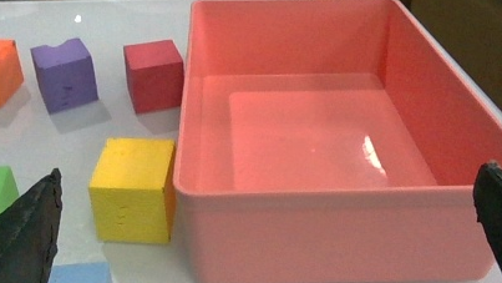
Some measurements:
I need to line up with the pink bin located at 336,141. How far sideways? Answer in m. Leave out the unit. Positive means right.
Answer:
0.130
How much more must the gripper move forward for its fingers to be level with the pink bin located at 336,141? Answer in m. Leave out the unit.
Answer:
0.343
Give the up/down error between the gripper's forward axis and the yellow block located at 132,193, measured in the wrist camera view. Answer in m. Leave out the unit. Positive means up.
Answer:
-0.204
Is the yellow block located at 132,193 leftward or rightward of the gripper?
Answer:
left
In gripper-forward terms, how far away is the yellow block located at 132,193 from the tips? Answer in m. Leave out the unit.
Answer:
0.207
